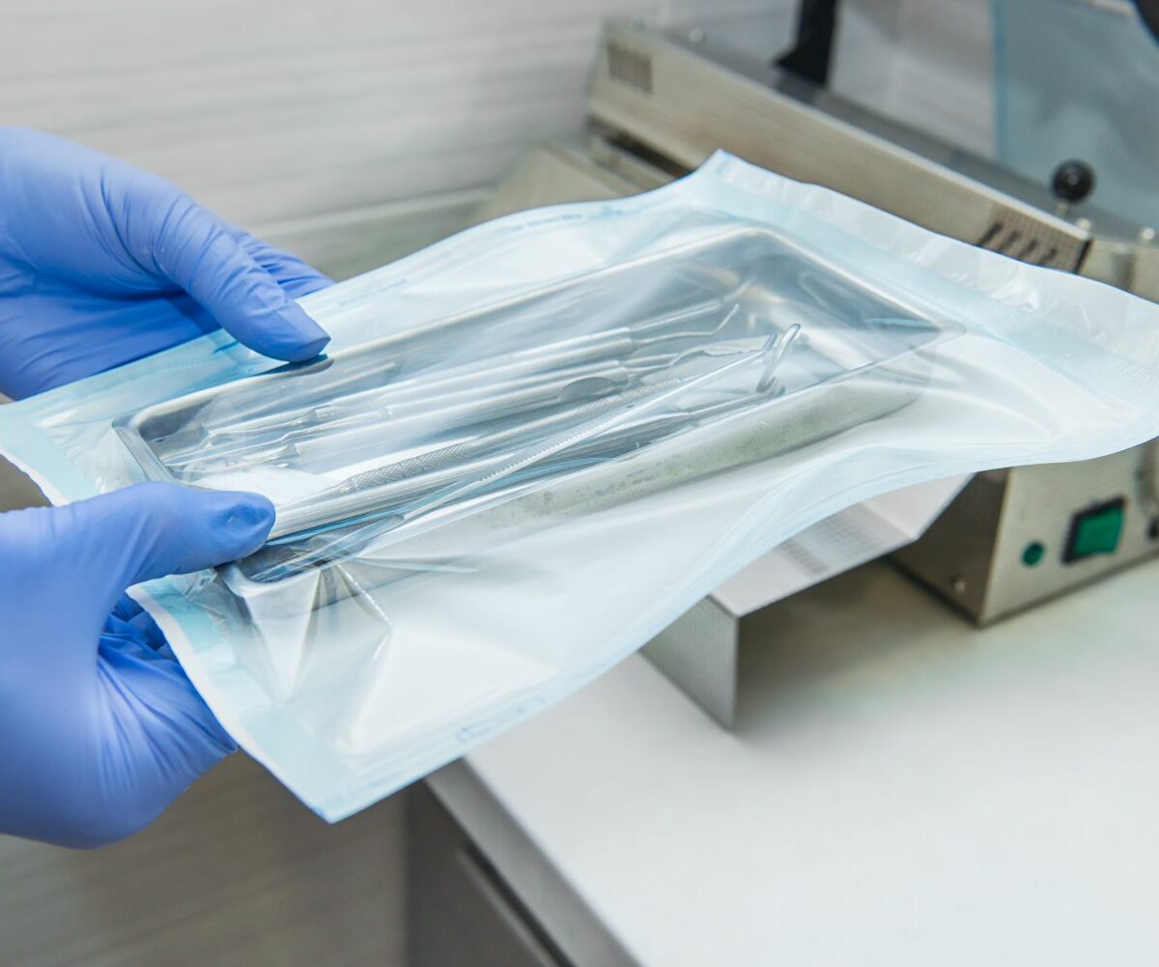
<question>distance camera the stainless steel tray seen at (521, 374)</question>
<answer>42.7 centimeters</answer>
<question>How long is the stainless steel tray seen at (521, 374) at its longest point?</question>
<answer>19.0 centimeters</answer>
